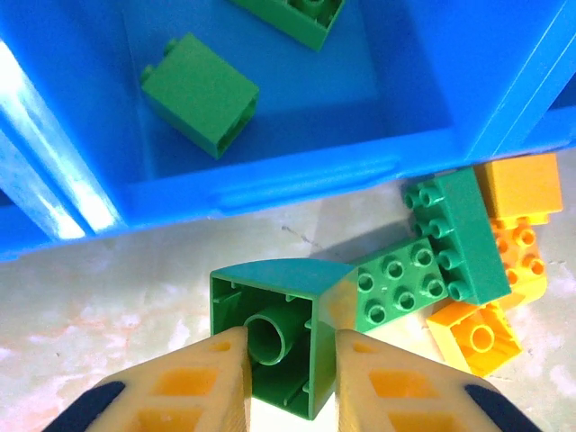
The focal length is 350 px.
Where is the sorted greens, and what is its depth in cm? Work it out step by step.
Pixel: (201, 94)
Endpoints: (161, 62), (242, 128)
Span in pixels = sqrt((242 - 161)^2 + (128 - 62)^2) = 104 px
Real span: about 4.5 cm
Distance from the camera = focal length * real span / span in pixels = 350 * 4.5 / 104 = 15.1 cm
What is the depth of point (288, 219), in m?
0.185
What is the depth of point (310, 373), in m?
0.082
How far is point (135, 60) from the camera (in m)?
0.175
